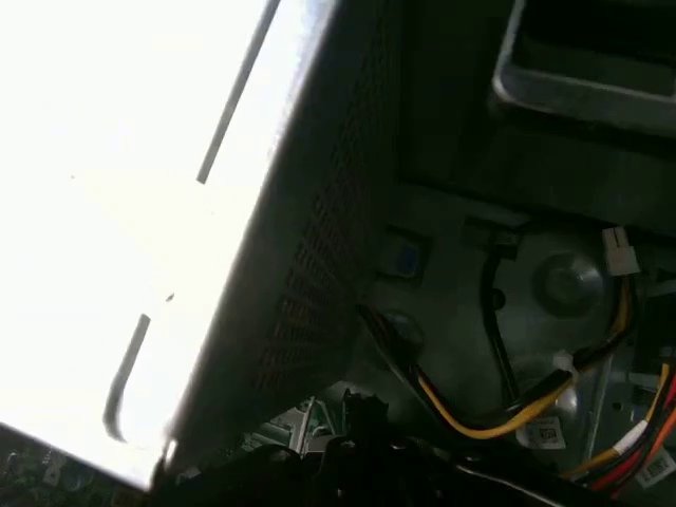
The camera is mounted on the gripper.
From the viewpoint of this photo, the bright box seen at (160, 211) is 49mm away.
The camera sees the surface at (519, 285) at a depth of 187mm.
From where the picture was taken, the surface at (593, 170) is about 135mm away.
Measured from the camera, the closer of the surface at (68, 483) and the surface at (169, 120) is the surface at (169, 120).
